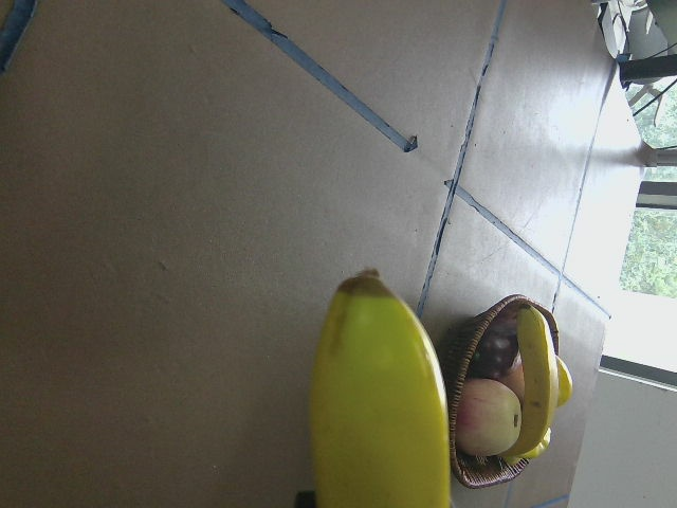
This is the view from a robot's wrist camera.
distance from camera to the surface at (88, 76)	0.243 meters
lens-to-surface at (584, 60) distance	0.762 meters
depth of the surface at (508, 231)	0.635 meters
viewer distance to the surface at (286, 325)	0.367 meters
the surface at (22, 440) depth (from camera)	0.243 meters
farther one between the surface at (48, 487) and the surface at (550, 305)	the surface at (550, 305)
